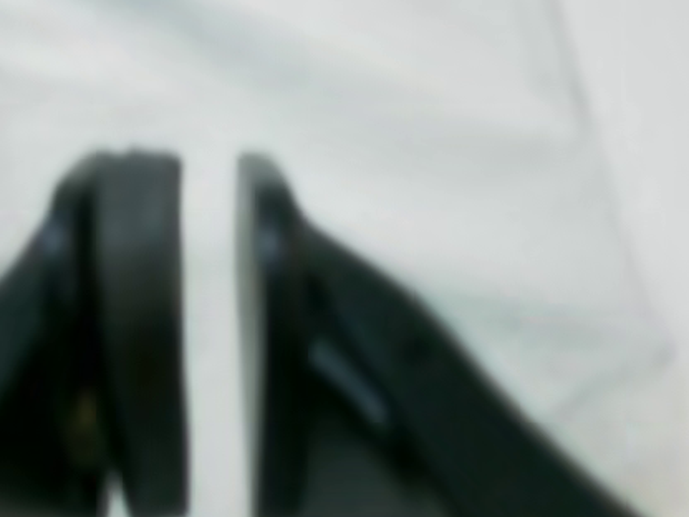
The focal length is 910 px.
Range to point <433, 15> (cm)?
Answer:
Estimated at 22 centimeters.
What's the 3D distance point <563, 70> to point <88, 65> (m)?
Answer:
Roughly 0.11 meters in a straight line.
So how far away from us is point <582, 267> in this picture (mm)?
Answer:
212 millimeters, roughly.
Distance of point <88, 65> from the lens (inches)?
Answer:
The camera is 8 inches from point <88, 65>.
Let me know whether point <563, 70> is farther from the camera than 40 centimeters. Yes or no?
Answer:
No
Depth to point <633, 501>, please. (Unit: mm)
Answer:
That's 196 millimeters.
